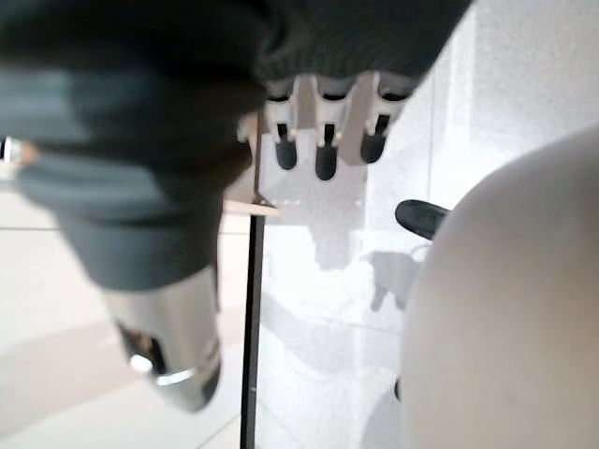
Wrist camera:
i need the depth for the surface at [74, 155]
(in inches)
2.6 inches.
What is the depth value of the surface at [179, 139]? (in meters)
0.068 meters.
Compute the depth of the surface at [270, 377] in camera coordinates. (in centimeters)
81.5 centimeters.
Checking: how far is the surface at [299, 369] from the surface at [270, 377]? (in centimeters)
9.9 centimeters.
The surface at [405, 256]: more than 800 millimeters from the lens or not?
No.
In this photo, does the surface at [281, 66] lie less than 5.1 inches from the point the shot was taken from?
Yes.
